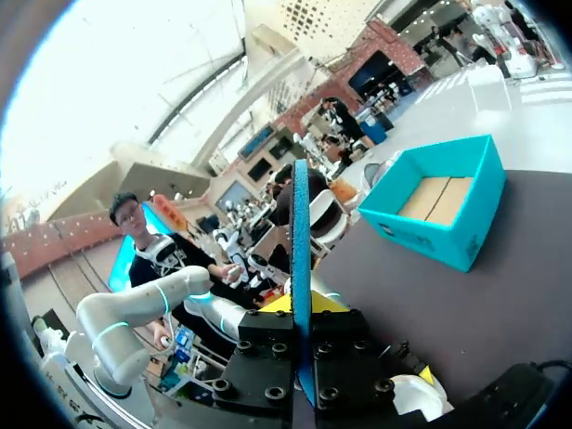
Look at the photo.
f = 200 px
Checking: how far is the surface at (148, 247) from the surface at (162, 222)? About 0.50 meters
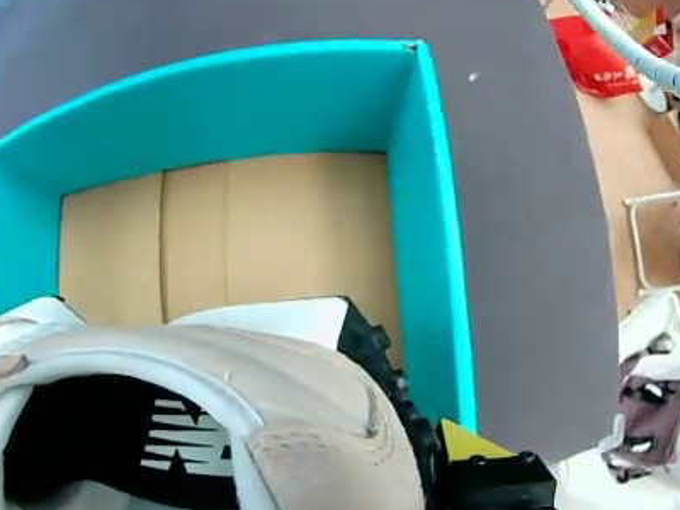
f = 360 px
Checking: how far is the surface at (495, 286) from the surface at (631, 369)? About 0.75 meters
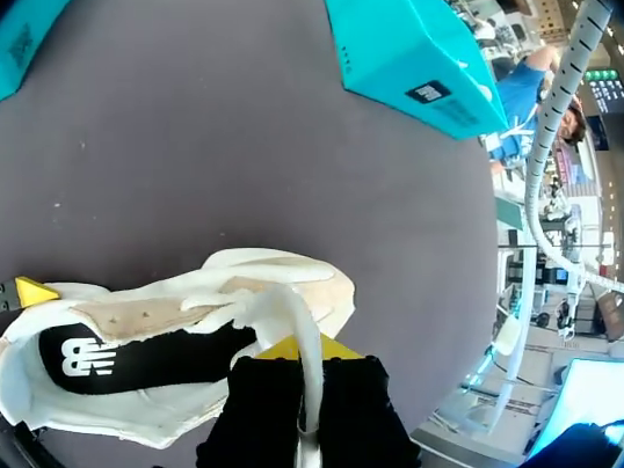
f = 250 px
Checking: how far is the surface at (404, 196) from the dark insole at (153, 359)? About 0.35 meters
